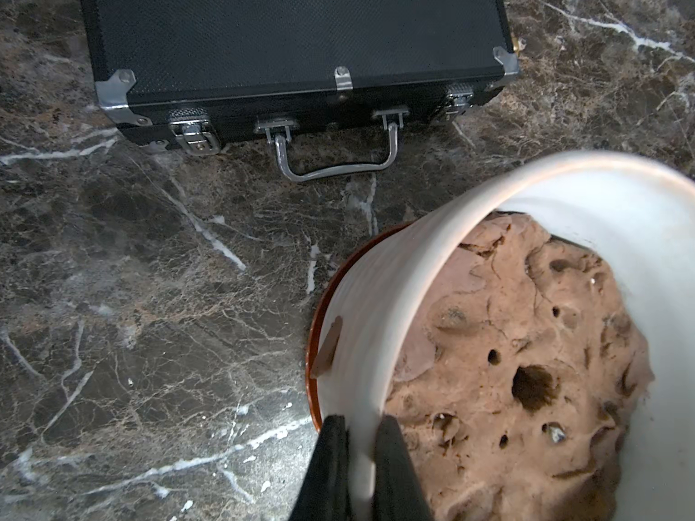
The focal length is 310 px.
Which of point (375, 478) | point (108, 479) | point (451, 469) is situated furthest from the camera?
point (108, 479)

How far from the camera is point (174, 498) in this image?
230 millimetres

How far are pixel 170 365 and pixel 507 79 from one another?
33.9cm

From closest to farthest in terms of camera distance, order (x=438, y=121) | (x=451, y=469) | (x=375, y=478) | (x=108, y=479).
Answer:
(x=375, y=478)
(x=451, y=469)
(x=108, y=479)
(x=438, y=121)

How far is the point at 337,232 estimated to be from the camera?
0.877 ft

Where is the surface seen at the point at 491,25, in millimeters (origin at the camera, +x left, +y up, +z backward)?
(-116, 178, -239)

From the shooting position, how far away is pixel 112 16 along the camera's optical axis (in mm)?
189

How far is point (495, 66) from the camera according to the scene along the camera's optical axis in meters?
0.24

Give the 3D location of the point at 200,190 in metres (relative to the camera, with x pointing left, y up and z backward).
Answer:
(0.117, 0.053, -0.250)

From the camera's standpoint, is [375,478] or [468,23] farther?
[468,23]

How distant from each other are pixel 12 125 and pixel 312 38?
224mm

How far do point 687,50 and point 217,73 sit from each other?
555 millimetres

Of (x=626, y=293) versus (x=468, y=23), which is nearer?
(x=626, y=293)

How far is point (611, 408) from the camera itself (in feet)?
0.49

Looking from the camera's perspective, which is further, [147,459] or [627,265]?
[147,459]

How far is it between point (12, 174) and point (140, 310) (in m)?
0.13

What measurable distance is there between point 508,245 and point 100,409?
0.28 meters

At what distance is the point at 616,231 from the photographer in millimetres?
132

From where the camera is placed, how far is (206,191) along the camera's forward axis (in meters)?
0.25

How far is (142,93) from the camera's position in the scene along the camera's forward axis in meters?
0.19

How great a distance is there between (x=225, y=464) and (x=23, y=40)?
1.090 feet

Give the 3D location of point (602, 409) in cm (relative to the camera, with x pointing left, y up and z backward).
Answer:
(-12.7, -6.9, -14.7)

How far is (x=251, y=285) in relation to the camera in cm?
25.1
